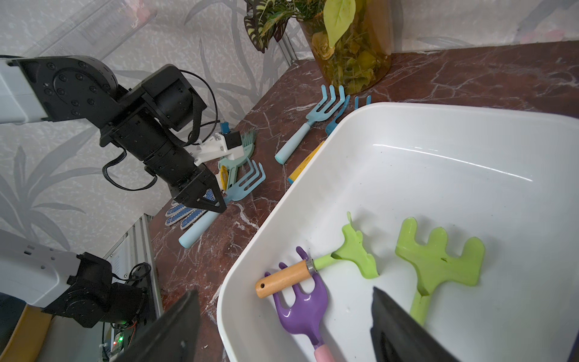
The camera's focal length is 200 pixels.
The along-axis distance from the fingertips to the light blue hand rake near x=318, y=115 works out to 419 mm.
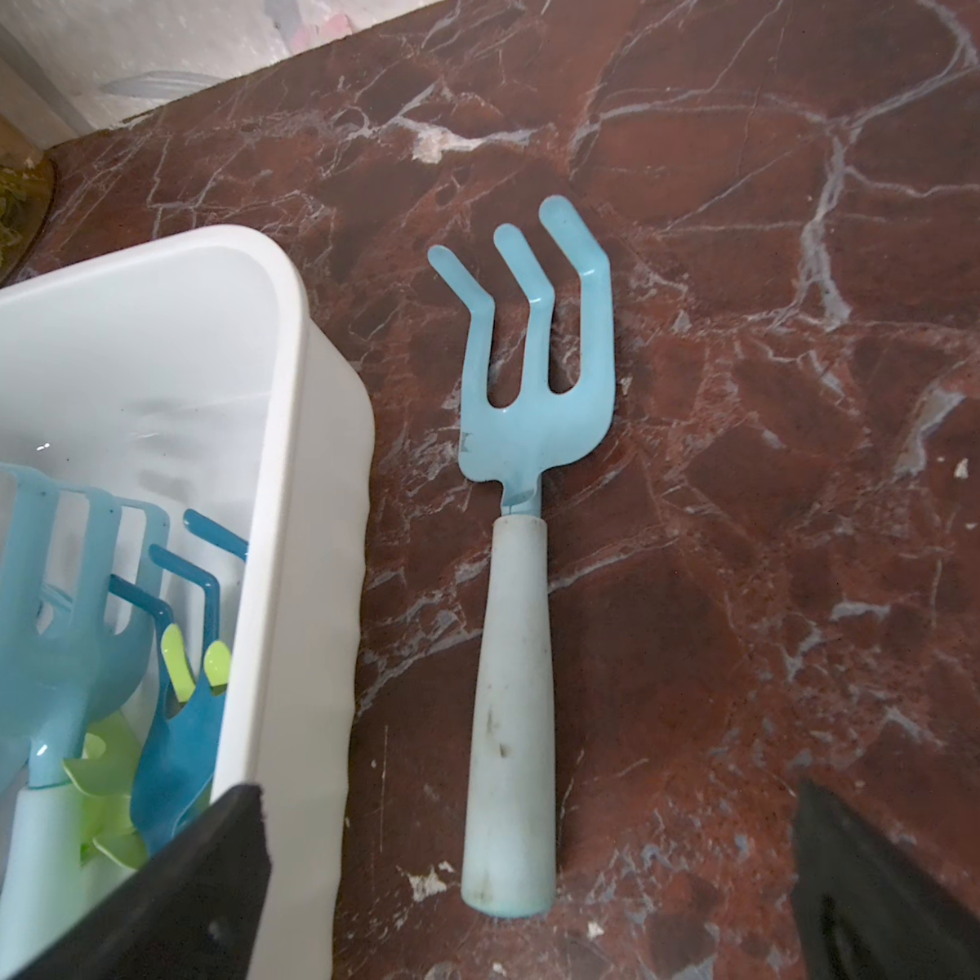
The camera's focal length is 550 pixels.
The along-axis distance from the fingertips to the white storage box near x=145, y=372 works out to 172 mm.
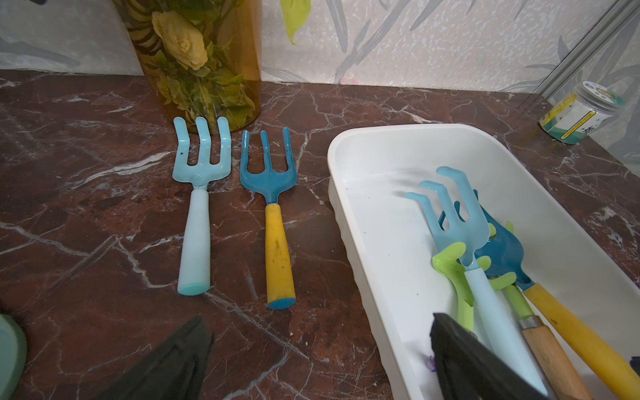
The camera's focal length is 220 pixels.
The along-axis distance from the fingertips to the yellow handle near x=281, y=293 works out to 78 mm.
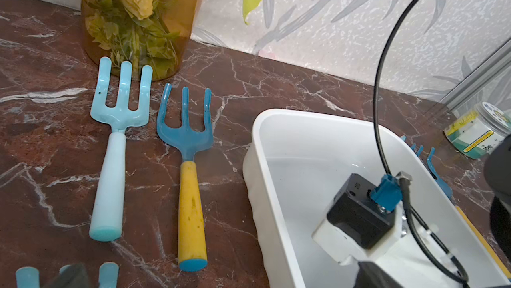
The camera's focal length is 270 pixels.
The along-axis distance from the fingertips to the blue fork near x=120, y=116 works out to 219 mm.
